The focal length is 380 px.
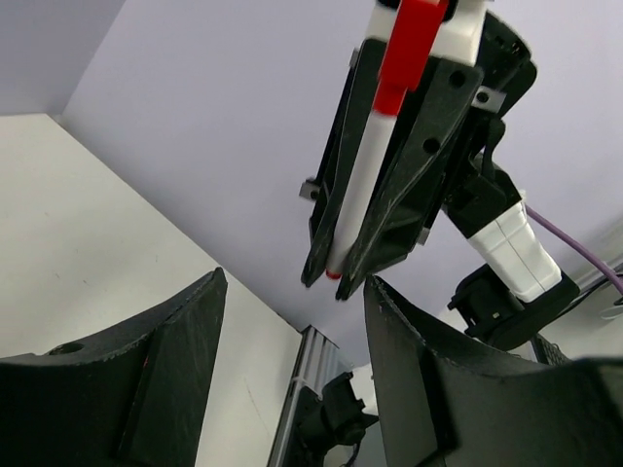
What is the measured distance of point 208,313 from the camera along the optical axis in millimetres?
125

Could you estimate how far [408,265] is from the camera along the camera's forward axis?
2.701 feet

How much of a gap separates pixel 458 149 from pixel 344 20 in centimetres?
58.0

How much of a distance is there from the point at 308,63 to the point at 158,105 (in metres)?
0.317

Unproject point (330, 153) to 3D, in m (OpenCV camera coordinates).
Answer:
(0.012, -0.048, 0.220)

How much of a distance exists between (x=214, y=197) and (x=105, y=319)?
1.202 feet

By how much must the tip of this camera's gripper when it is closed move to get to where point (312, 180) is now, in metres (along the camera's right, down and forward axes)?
(0.008, -0.052, 0.084)

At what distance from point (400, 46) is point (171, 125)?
0.762 m

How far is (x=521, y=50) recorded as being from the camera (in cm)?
24.1

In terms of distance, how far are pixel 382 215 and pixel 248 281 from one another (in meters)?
0.761

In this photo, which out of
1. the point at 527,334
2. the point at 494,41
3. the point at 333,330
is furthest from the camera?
the point at 333,330

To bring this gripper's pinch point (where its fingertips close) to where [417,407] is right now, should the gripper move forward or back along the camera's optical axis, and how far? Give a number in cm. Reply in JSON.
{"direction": "back", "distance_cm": 7.2}

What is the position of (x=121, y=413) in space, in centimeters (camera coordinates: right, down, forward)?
(-3.4, 3.2, 6.9)

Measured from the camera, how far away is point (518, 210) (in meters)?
0.332

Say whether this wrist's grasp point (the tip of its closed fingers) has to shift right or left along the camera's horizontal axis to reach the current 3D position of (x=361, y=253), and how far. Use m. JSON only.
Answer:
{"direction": "right", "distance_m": 0.026}

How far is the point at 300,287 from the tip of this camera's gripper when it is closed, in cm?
73.8

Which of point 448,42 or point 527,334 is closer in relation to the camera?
point 448,42

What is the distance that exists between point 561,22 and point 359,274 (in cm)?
74.1

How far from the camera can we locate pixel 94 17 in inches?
26.81

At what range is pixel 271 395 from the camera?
664 mm

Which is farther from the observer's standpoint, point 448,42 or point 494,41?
point 494,41

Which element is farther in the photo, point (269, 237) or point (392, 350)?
point (269, 237)

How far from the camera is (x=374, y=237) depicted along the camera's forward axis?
0.154 meters

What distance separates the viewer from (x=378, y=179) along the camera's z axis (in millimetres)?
168

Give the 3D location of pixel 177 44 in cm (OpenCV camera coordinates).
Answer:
(-25.5, -36.9, 72.6)

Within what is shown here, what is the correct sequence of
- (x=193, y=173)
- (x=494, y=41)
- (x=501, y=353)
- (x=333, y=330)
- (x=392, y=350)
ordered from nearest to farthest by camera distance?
(x=501, y=353) → (x=392, y=350) → (x=494, y=41) → (x=193, y=173) → (x=333, y=330)

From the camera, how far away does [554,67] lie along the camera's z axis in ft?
2.187
